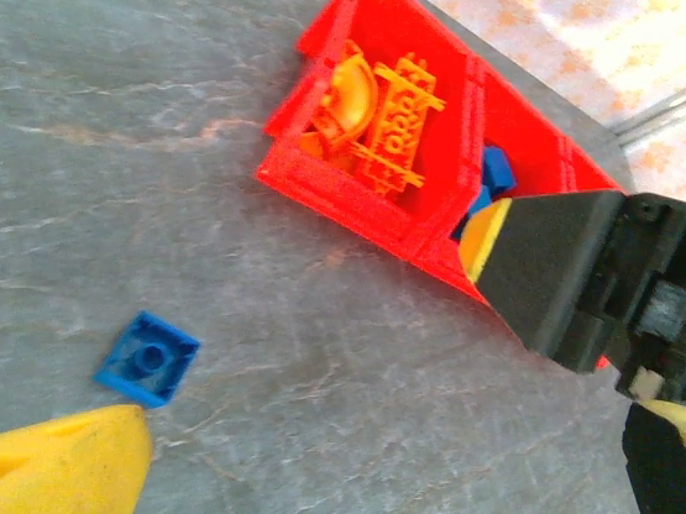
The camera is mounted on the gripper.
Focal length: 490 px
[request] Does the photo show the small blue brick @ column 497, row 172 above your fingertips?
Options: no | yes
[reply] yes
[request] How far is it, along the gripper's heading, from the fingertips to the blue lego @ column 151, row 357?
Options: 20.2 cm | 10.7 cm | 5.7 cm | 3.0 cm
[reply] 10.7 cm
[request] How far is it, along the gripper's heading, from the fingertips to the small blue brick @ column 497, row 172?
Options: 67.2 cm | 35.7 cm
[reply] 35.7 cm
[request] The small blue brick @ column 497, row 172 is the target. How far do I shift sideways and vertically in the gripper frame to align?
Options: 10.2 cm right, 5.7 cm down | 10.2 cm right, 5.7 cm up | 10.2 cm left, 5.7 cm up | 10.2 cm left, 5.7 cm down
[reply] 10.2 cm right, 5.7 cm down
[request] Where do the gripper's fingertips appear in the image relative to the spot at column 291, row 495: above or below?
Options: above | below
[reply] above
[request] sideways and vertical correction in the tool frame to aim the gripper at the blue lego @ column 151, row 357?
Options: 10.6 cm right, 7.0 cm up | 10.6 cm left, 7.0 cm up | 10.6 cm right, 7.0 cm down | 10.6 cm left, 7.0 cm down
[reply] 10.6 cm left, 7.0 cm down
